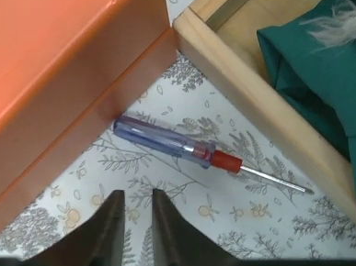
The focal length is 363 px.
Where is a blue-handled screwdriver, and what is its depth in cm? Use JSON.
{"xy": [178, 143], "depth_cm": 27.8}
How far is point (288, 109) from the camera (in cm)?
23.0
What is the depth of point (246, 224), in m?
0.283
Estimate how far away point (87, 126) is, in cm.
25.6
